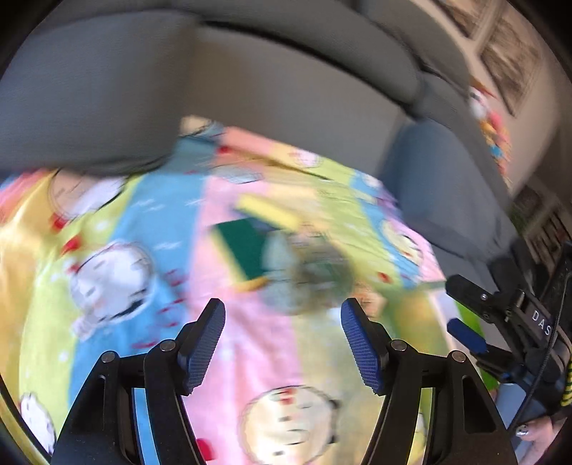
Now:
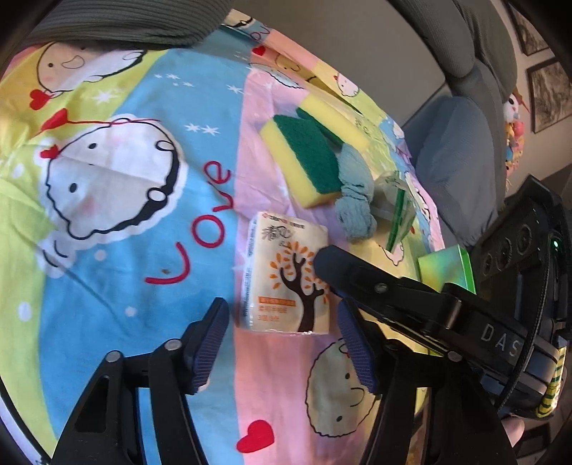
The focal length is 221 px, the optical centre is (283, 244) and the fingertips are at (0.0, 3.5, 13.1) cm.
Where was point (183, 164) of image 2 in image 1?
[155, 273]
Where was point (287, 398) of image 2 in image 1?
[224, 429]
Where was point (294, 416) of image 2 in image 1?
[231, 444]
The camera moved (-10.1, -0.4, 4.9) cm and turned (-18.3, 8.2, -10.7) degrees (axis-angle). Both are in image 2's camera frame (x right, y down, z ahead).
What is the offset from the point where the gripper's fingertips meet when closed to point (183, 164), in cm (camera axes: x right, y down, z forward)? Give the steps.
In image 1: (155, 273)
Lens distortion: too large to triangulate
Depth ≈ 13.3 cm
Right of the camera ≈ -6.9 cm
Down from the camera ≈ -5.5 cm
From the fingertips = (right, down, depth) - fingertips = (-6.9, -5.5, 13.3) - (0.0, 3.5, 13.1) = (-6.9, -9.0, 0.2) cm
If I closed now, would that point be between the fingertips? no
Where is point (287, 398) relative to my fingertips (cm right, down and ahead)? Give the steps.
In image 1: (224, 429)
Lens distortion: too large to triangulate
Depth ≈ 12.0 cm
Right of the camera ≈ 0.2 cm
Down from the camera ≈ 10.2 cm
From the fingertips = (right, down, depth) - fingertips = (0.2, 10.2, 12.0) - (0.0, 3.5, 13.1) = (0.2, 6.7, -1.1) cm
If I closed now, would that point be between the fingertips? no
